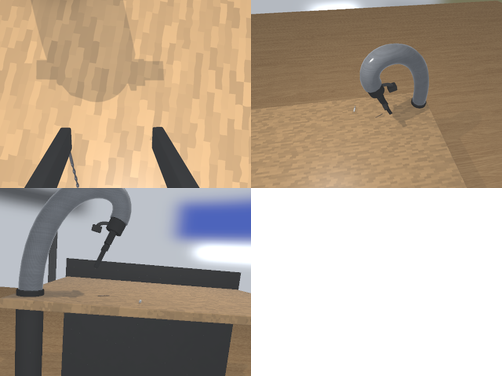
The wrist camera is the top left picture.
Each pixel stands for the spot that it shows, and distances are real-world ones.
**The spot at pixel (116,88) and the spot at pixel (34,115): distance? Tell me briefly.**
Roughly 106 mm.

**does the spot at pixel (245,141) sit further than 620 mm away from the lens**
no

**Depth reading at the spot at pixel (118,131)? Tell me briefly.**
It's roughly 247 mm from the lens.

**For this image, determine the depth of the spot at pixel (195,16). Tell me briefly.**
The camera is 275 mm from the spot at pixel (195,16).

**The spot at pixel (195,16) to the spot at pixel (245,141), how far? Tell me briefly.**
They're about 170 mm apart.

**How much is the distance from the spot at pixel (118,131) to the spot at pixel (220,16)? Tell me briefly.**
Best guess: 204 mm.

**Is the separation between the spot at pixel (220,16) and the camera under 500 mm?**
yes

